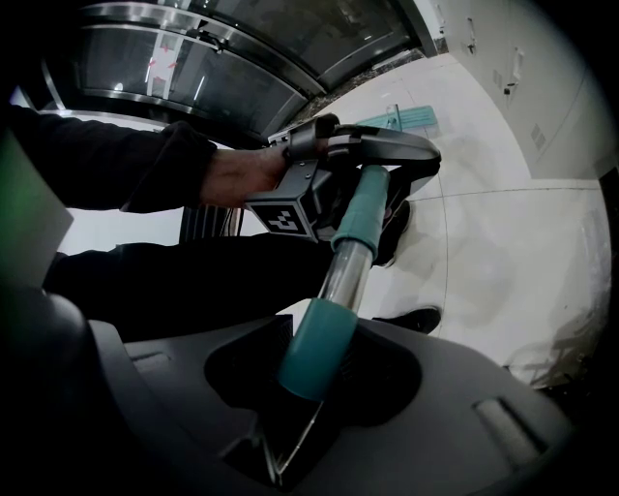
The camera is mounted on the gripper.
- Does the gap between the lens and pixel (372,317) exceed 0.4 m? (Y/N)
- Y
